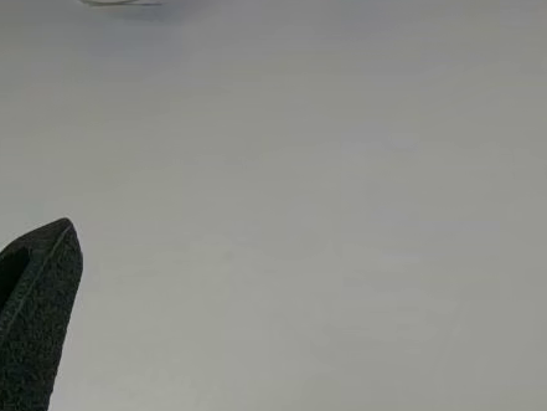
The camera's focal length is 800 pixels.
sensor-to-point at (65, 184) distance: 15 in
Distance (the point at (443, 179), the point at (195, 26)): 9 in
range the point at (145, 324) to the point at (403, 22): 11 in
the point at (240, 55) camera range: 19 in
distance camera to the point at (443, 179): 14 in
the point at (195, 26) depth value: 20 in
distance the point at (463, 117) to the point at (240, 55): 6 in
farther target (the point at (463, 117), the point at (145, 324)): the point at (463, 117)
